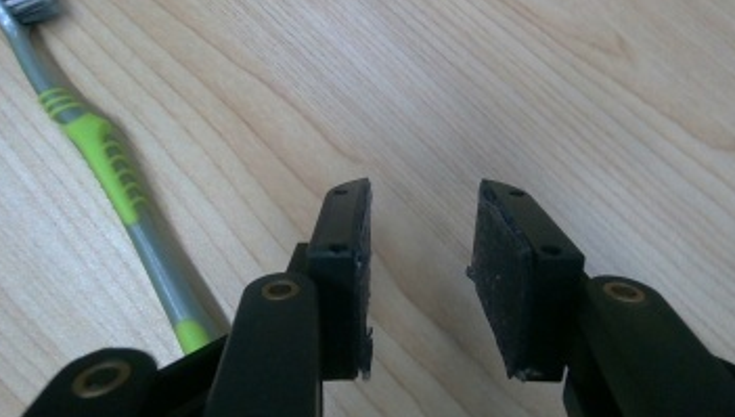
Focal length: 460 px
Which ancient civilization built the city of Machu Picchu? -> The Inca civilization built Machu Picchu.
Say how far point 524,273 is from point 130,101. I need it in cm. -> 13.3 centimetres.
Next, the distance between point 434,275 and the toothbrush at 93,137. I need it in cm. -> 10.8 centimetres.
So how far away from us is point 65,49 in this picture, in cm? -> 14.9 centimetres.
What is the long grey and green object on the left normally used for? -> Cleaning teeth
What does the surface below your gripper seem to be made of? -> Wood or wood-effect laminate
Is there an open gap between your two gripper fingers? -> Yes, your two gripper fingers are apart with an open gap between them.
